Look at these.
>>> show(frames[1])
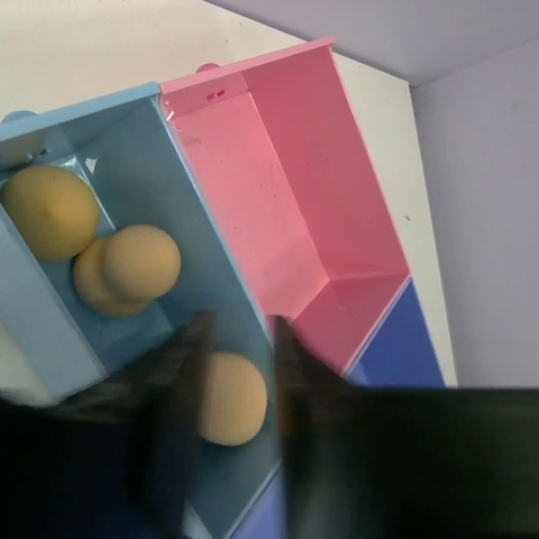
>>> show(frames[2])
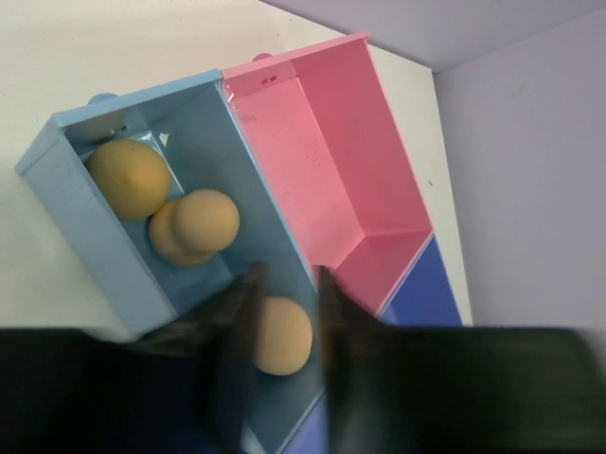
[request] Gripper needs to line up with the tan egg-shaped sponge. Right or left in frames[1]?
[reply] Left.
